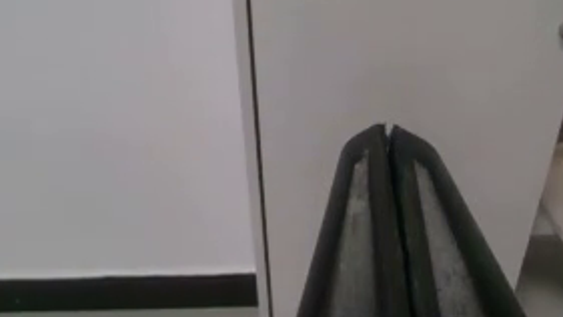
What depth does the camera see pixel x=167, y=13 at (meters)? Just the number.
0.714
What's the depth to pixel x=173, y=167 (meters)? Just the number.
0.840
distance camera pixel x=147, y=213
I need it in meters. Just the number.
0.888
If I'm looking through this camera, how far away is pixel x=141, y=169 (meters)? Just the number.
0.843
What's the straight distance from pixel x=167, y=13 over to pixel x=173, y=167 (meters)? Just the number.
0.209
